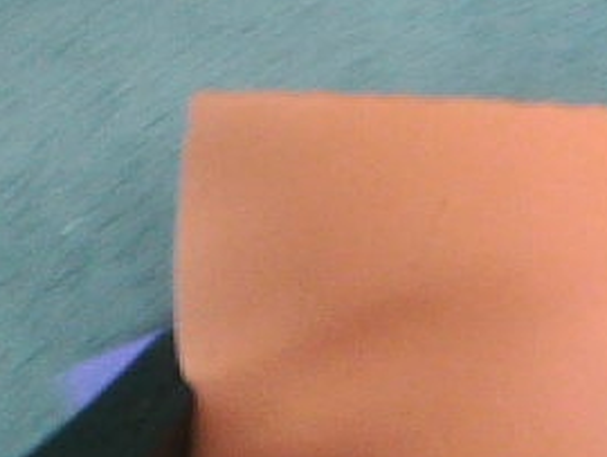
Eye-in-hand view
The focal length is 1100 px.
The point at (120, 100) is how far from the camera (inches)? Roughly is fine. The depth is 15 in.
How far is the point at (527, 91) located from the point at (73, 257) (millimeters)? 162 mm
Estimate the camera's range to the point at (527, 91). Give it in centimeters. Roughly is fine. I'd estimate 38 cm.
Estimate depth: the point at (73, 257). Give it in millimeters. 367 mm, roughly.
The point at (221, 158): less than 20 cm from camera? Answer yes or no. Yes
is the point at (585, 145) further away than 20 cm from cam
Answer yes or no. No
